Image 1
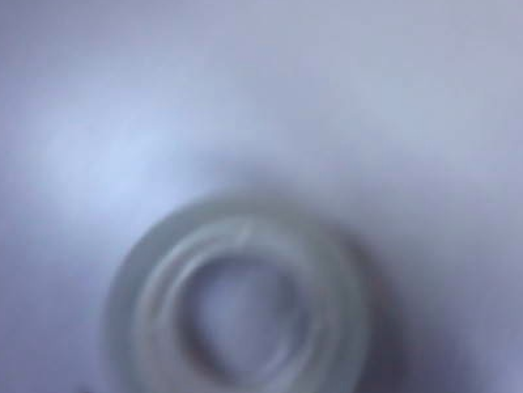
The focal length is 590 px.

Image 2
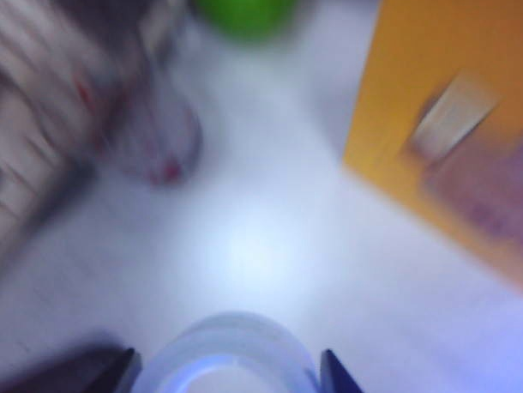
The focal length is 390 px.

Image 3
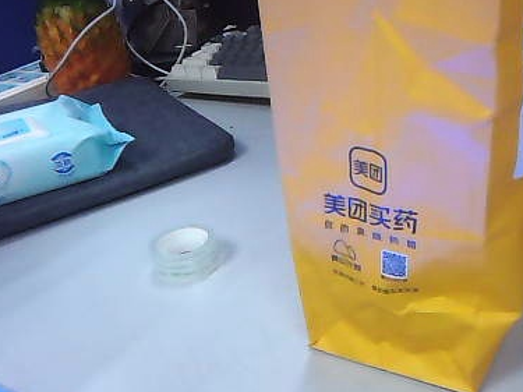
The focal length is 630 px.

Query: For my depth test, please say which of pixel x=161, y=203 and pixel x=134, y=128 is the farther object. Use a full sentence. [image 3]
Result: Comparing pixel x=161, y=203 with pixel x=134, y=128, the object at greater depth is pixel x=134, y=128.
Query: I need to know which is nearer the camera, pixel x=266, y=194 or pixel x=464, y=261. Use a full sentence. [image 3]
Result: When pixel x=266, y=194 and pixel x=464, y=261 are compared by distance to the camera, the closer is pixel x=464, y=261.
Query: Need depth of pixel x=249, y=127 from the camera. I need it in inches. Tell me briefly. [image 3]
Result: The picture puts pixel x=249, y=127 at a depth of 26.4 inches.
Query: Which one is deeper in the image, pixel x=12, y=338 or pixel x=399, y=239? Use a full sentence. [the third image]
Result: Between pixel x=399, y=239 and pixel x=12, y=338, the one lying at greater depth is pixel x=12, y=338.
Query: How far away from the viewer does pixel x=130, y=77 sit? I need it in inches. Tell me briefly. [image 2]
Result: The distance between the lens and pixel x=130, y=77 is 11.0 inches.
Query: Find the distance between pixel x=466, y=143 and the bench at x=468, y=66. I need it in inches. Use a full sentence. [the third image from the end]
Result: Pixel x=466, y=143 and the bench at x=468, y=66 sit about 0.7 inches from each other.
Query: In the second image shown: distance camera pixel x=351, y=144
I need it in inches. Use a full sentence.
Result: As far as I can tell, pixel x=351, y=144 is 9.0 inches from the camera.
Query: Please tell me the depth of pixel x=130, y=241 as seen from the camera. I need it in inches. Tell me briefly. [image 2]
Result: Pixel x=130, y=241 has a depth from the camera of 12.0 inches.
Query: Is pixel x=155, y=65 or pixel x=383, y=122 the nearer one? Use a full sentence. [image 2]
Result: Comparing pixel x=155, y=65 and pixel x=383, y=122, the smaller distance from the camera belongs to pixel x=383, y=122.
